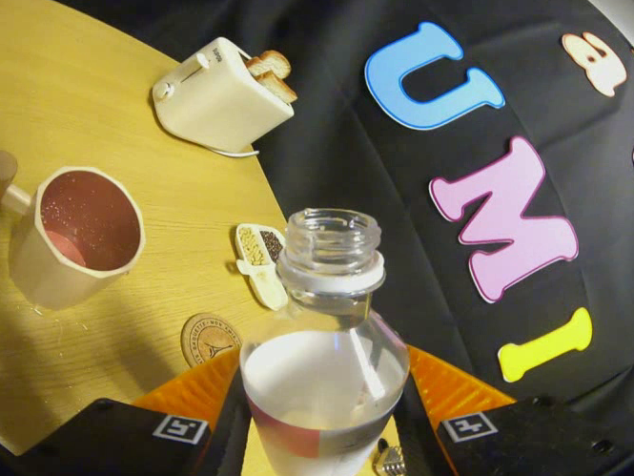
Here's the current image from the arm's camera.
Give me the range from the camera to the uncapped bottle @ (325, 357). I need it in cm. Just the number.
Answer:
9.6
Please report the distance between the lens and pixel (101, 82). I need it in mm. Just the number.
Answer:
344
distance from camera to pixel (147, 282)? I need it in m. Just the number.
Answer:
0.286
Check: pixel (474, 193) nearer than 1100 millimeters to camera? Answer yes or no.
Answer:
yes
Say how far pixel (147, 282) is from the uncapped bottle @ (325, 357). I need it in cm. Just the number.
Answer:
26.0
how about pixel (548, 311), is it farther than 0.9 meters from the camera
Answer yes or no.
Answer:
no
